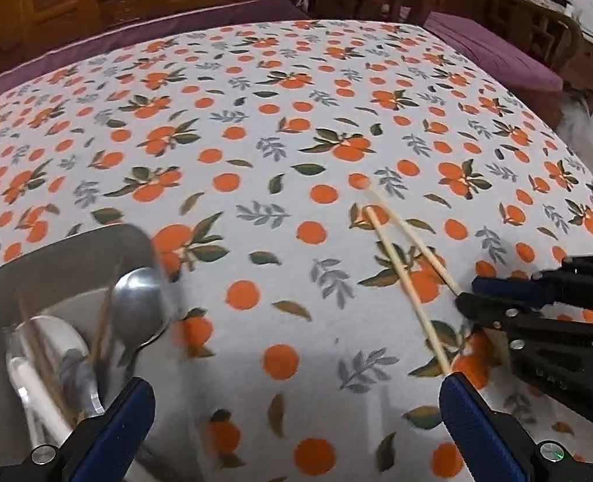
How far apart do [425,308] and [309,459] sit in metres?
0.12

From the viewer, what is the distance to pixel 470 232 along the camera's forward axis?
0.26 metres

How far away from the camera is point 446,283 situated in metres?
0.23

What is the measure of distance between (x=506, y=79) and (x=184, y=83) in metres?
0.87

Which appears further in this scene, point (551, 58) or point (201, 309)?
point (551, 58)

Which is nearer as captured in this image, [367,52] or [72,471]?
[72,471]

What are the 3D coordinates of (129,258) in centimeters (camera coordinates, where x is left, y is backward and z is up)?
(9.9, -19.6, -0.9)

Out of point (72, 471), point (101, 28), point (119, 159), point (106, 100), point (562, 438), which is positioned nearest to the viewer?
point (72, 471)

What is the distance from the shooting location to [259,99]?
0.36 m

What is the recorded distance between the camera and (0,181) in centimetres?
28.5

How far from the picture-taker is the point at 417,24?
0.69m

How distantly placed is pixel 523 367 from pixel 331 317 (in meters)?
0.12

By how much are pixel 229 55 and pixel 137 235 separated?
0.36 metres

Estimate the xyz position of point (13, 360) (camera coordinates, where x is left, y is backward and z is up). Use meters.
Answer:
(0.165, -0.149, -0.063)

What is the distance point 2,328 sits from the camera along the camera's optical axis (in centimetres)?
15.7

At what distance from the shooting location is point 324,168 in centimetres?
29.6

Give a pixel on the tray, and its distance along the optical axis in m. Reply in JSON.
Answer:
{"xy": [67, 267], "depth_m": 0.183}

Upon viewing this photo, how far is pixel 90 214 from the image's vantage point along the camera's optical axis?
25.6 cm
